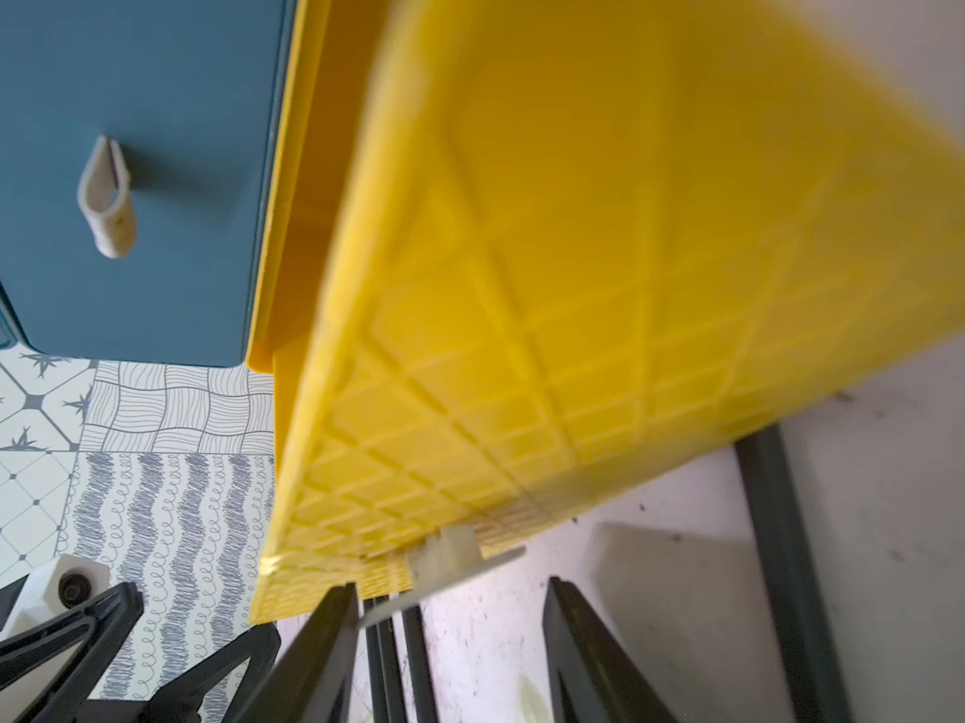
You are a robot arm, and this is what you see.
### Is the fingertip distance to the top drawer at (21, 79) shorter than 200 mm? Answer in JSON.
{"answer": true}

